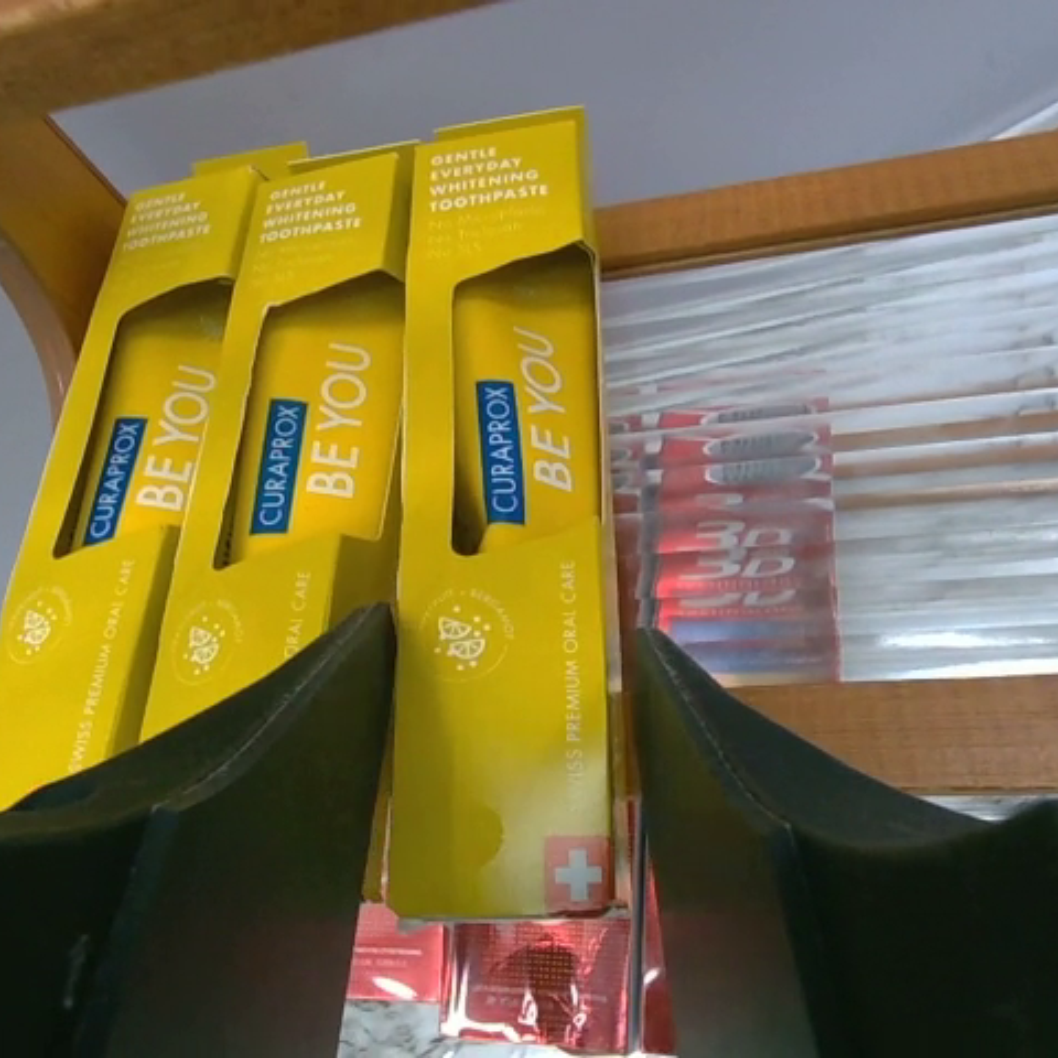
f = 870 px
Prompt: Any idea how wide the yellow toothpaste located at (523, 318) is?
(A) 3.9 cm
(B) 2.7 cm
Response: B

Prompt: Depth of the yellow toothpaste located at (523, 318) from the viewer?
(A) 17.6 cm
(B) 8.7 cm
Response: A

